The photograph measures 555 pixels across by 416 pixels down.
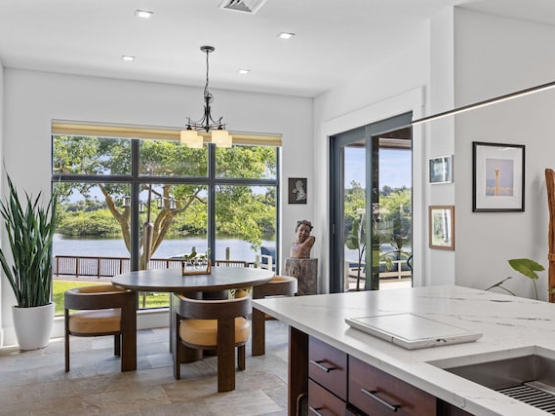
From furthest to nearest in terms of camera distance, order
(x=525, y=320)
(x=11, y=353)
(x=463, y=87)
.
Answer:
1. (x=11, y=353)
2. (x=463, y=87)
3. (x=525, y=320)

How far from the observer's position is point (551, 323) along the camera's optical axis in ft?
6.13

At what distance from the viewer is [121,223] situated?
216 inches

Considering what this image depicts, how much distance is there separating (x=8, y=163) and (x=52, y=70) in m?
0.99

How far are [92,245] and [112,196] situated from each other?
0.55 meters

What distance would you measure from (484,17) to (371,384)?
118 inches

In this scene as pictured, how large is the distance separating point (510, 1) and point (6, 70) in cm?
445

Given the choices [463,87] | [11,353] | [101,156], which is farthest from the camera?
[101,156]

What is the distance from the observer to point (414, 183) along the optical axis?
13.5ft

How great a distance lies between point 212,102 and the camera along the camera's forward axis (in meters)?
5.67

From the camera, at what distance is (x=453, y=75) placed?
350 cm

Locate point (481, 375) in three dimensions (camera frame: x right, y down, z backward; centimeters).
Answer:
(60, 49, -149)

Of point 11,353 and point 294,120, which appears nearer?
point 11,353

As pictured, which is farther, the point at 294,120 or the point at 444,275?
the point at 294,120

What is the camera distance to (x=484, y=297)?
95.5 inches

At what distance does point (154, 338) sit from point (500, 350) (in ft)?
13.2

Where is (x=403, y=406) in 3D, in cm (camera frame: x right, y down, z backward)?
(36, 57, -144)

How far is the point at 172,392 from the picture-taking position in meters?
3.52

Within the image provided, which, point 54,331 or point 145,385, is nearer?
point 145,385

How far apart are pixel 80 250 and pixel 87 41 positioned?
2.18 m

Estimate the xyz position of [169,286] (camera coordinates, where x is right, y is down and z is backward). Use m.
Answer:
(-0.79, 0.58, -3.76)

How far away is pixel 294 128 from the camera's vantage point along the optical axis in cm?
606

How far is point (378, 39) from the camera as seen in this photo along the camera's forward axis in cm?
408
